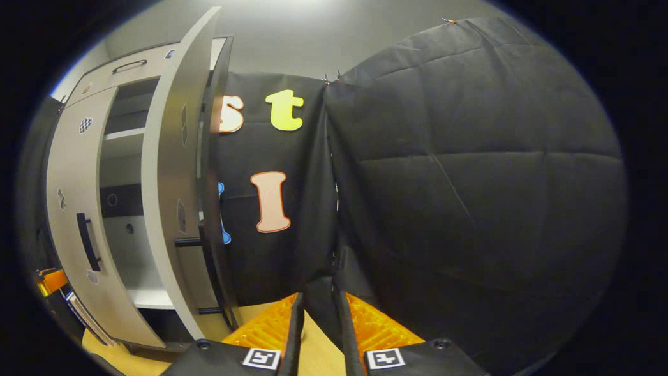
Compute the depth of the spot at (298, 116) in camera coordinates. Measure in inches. about 40.5 inches
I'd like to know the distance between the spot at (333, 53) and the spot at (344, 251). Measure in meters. about 1.421 meters
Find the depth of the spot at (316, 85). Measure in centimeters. about 110.2 centimeters
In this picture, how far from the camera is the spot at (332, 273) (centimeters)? about 100.6 centimeters
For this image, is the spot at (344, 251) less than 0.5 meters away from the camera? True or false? false
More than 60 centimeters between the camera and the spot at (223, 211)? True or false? true
